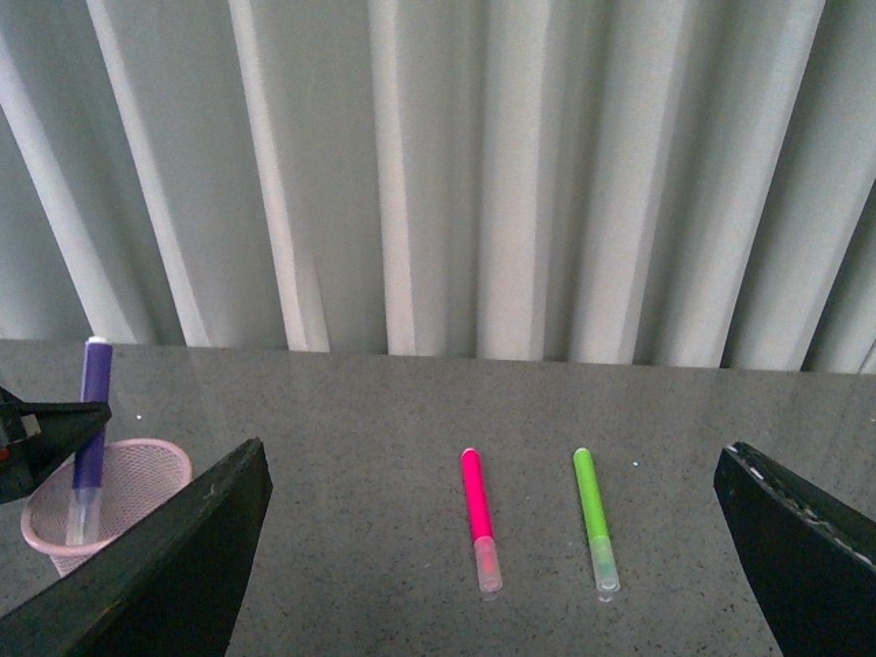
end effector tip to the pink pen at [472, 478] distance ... 370mm
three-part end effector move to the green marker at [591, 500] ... right 113mm, down 261mm, forward 234mm
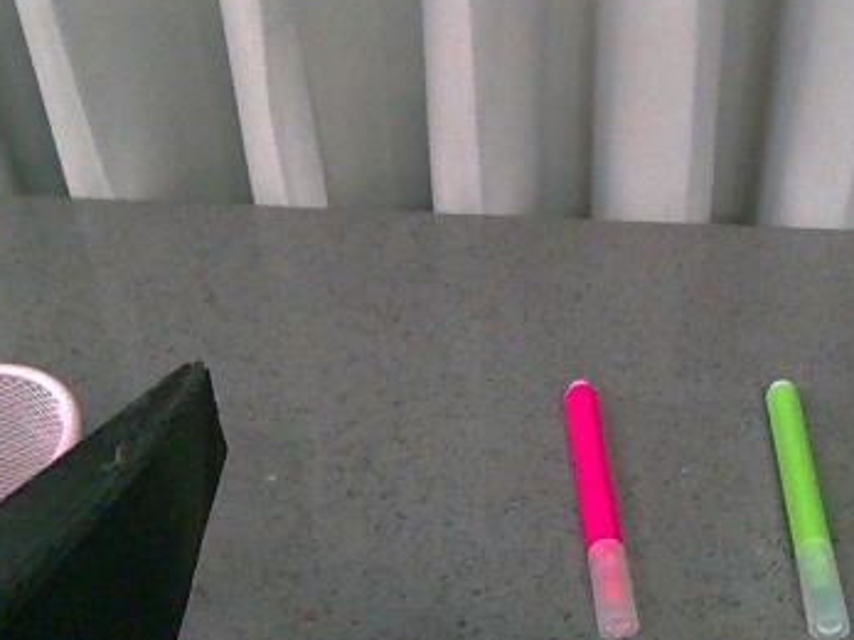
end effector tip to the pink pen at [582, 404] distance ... 385mm
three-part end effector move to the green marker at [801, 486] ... right 112mm, down 262mm, forward 227mm
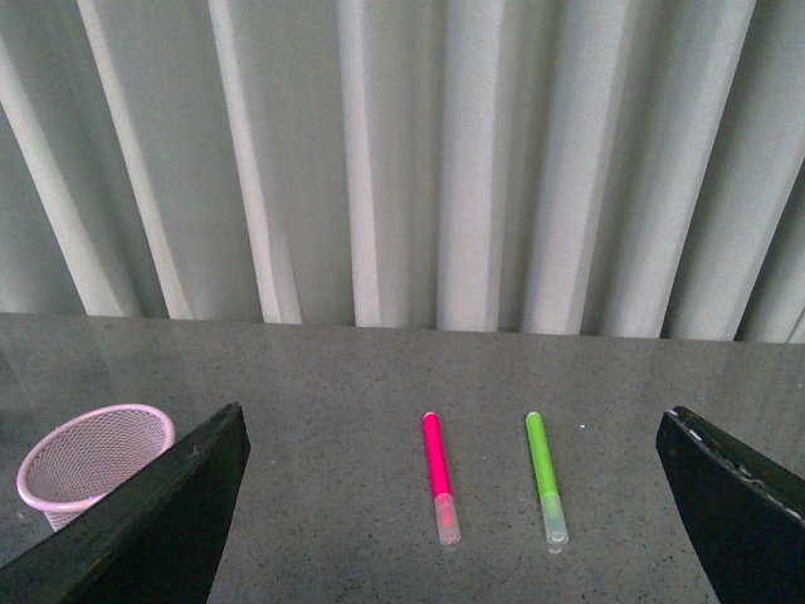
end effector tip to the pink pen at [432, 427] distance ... 383mm
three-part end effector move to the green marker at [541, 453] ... right 113mm, down 261mm, forward 241mm
